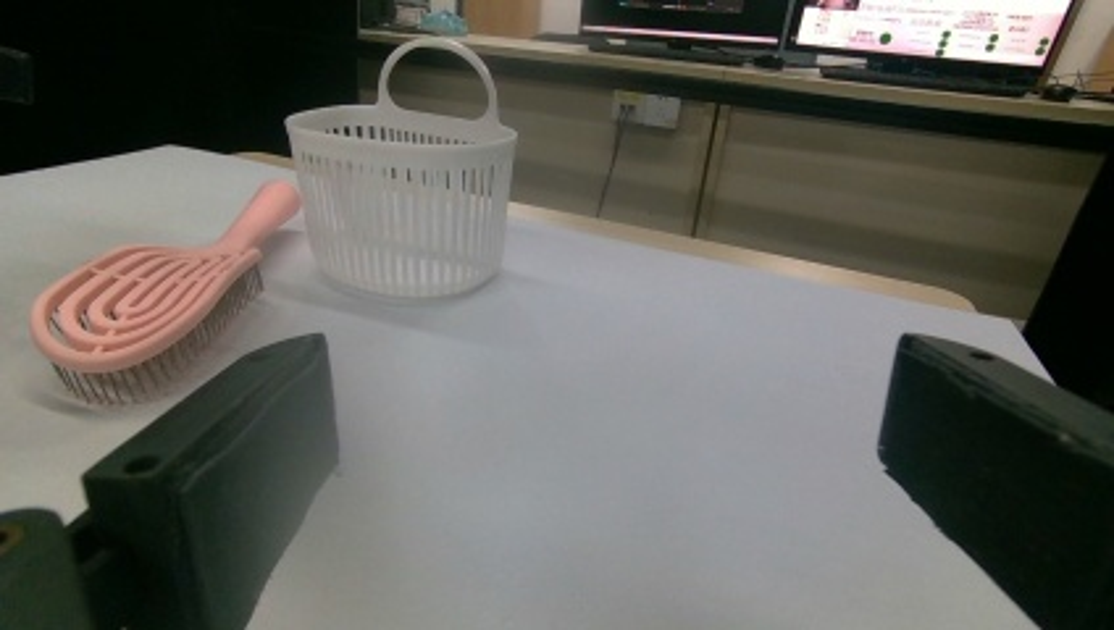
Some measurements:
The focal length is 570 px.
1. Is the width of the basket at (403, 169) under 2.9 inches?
Nope.
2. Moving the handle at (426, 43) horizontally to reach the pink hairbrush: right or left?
left
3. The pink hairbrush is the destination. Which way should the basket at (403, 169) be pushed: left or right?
left
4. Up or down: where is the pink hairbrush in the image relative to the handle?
down
